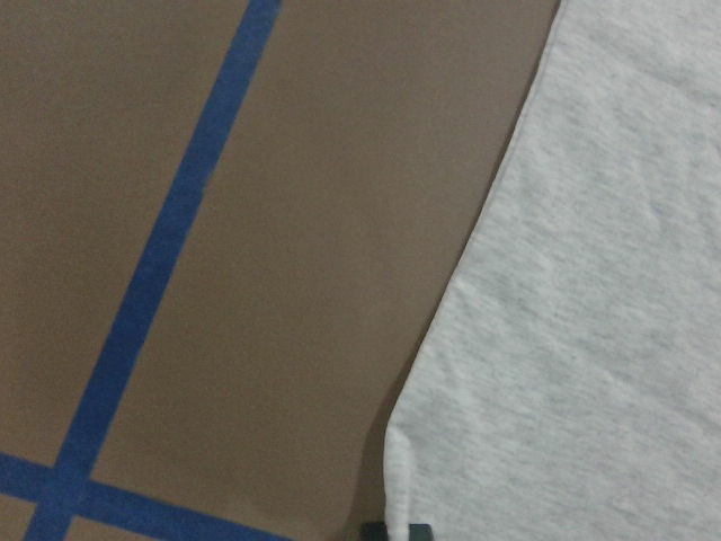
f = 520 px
The estimated depth of the point at (596,127) from the camera is one hundred eighty millimetres.
Judging by eye, the point at (656,248) is one hundred seventy-nine millimetres from the camera.
The image puts the point at (357,459) at a depth of one hundred fifty-five millimetres.
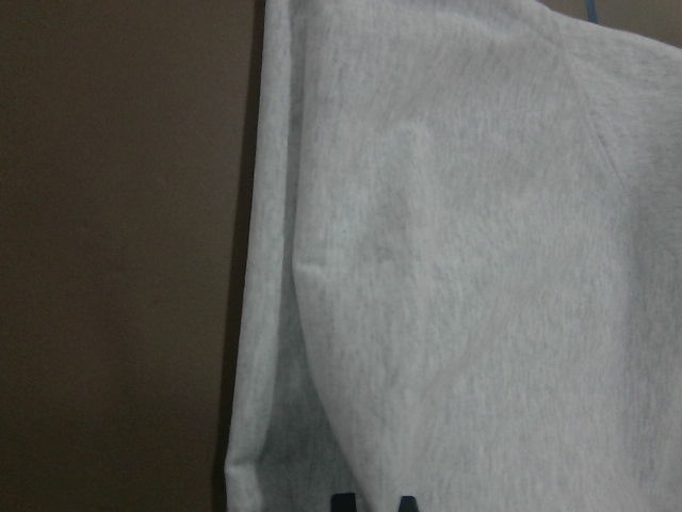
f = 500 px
The estimated depth of the point at (23,329) from the camera is one hundred thirty-nine millimetres.
Judging by eye, the point at (195,194) is one hundred seventy millimetres from the camera.
The image puts the point at (295,276) at a depth of one hundred seventy millimetres.
